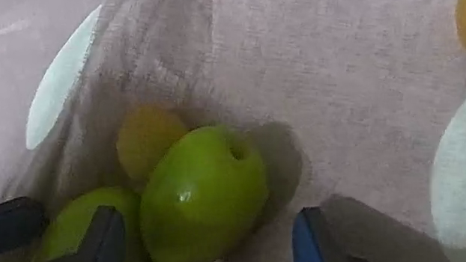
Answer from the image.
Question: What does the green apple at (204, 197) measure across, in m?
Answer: 0.045

